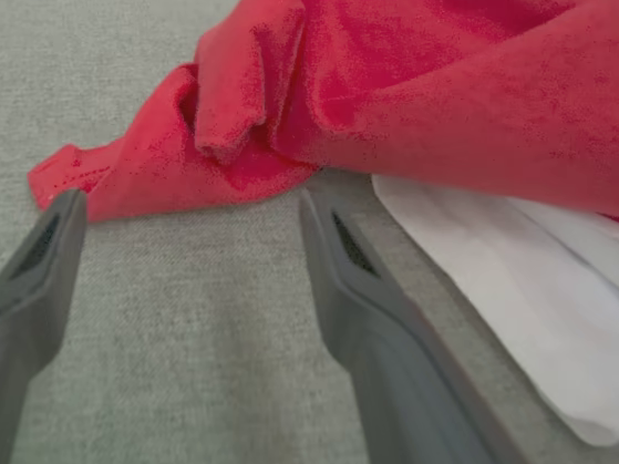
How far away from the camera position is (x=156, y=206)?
14.4 centimetres

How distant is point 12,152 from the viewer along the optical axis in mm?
151

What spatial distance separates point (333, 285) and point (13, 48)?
0.586 ft

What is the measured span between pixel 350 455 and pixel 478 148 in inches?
3.24

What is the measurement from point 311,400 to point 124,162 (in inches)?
2.87

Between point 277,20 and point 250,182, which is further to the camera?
point 250,182

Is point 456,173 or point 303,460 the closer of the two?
point 303,460

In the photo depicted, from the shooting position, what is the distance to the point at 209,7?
0.257 m

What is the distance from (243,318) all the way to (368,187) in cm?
6.8

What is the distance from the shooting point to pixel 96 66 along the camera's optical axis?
0.635 ft

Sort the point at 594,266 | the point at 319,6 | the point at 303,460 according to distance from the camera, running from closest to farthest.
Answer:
the point at 303,460, the point at 319,6, the point at 594,266

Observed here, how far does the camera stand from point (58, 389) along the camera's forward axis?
11.3 centimetres

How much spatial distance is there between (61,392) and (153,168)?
0.190 ft

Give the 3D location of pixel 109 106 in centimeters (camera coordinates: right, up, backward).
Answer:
(-7.0, 4.3, -17.7)

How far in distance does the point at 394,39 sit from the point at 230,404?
0.347ft

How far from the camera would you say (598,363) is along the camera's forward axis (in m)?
0.164

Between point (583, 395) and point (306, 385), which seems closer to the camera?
point (306, 385)

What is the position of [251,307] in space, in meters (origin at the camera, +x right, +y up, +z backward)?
(-0.015, -0.019, -0.141)

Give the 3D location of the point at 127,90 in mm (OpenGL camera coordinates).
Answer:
(-66, 51, -187)

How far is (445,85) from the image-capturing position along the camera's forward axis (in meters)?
0.150

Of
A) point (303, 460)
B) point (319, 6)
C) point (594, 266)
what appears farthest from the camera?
point (594, 266)

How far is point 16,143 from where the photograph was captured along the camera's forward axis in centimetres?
15.4

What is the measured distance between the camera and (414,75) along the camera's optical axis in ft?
0.512
